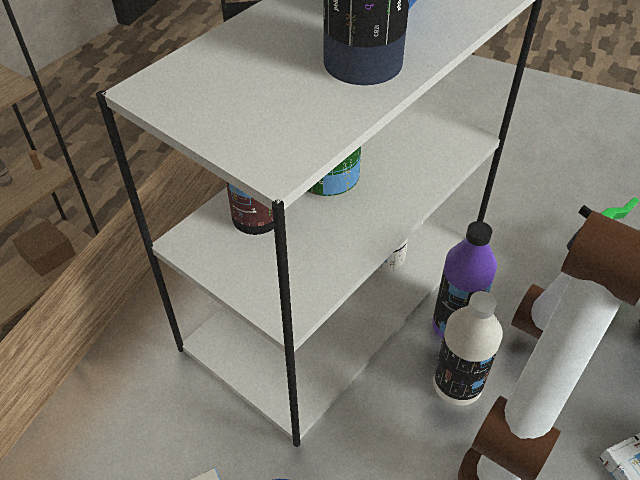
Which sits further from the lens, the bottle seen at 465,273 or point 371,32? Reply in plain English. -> That's the bottle seen at 465,273.
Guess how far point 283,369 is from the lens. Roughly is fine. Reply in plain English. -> Close to 0.90 metres.
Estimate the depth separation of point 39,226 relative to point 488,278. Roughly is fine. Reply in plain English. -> About 1.23 metres.
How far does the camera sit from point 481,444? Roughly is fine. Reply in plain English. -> 0.69 metres from the camera.
